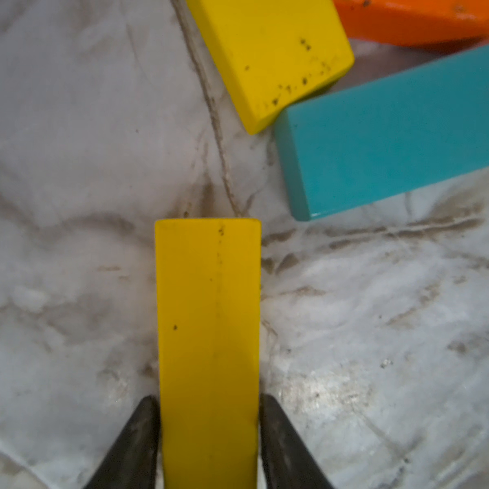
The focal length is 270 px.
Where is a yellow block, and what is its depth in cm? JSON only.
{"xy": [208, 252], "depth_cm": 7.6}
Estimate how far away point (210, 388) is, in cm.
8.0
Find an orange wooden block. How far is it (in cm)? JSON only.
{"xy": [458, 27], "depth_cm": 7.7}
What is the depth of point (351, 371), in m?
0.099
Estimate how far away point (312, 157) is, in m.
0.076
